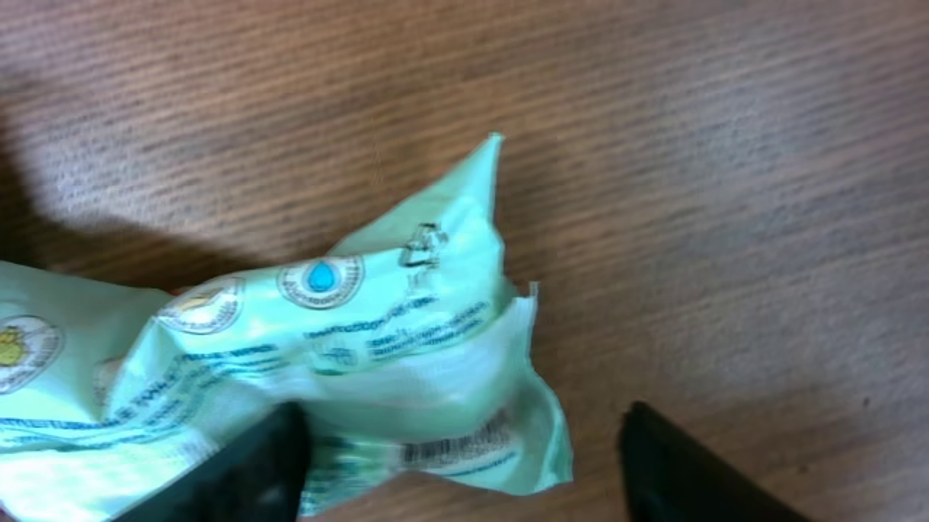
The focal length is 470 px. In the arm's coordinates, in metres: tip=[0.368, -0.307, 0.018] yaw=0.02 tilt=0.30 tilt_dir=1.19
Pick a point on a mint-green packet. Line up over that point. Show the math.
Mint-green packet: pixel (334, 348)
Going straight down, the gripper lands at: (460, 428)
Gap right in the picture ≈ -0.024 m
Gap up in the picture ≈ 0.019 m
Picture right, in the arm's axes = (cos(yaw), sin(yaw)) = (cos(0.02), sin(0.02)) = (1.000, 0.020)
Picture up, in the arm's axes = (-sin(yaw), cos(yaw)) = (-0.020, 1.000)
Move = gap right * picture right + gap up * picture up = -0.024 * (1.000, 0.020) + 0.019 * (-0.020, 1.000) = (-0.024, 0.019) m
Target = tip + move = (0.368, -0.307) + (-0.024, 0.019) = (0.344, -0.288) m
Distance to move = sqrt((-0.024)^2 + 0.019^2) = 0.031 m
Already lined up (within 0.02 m)? 0.031 >= 0.02, so no
